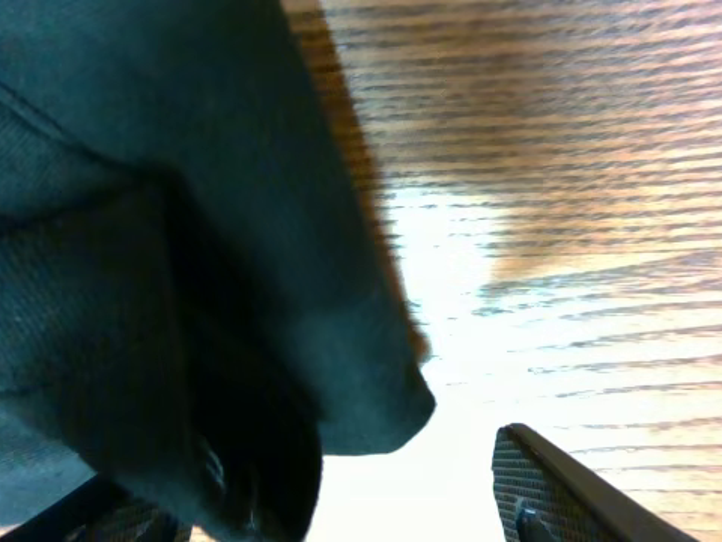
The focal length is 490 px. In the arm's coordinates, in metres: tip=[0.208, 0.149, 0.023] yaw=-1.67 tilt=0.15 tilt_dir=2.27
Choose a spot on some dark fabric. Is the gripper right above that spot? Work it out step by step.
Dark fabric: at (137, 324)
Going straight down, the gripper lands at: (356, 369)
Error right in the image ~ -0.036 m
Error up in the image ~ 0.028 m
Image right, in the arm's axes = (cos(yaw), sin(yaw)) = (cos(-1.67), sin(-1.67)) = (-0.099, -0.995)
Image up, in the arm's axes = (-sin(yaw), cos(yaw)) = (0.995, -0.099)
Move = error right * image right + error up * image up = -0.036 * (-0.099, -0.995) + 0.028 * (0.995, -0.099) = (0.031, 0.033) m
Goal = tip + move = (0.208, 0.149) + (0.031, 0.033) = (0.239, 0.182) m
Distance to move = sqrt(0.031**2 + 0.033**2) = 0.045 m
Lined up (within 0.02 m)? 0.045 >= 0.02, so no
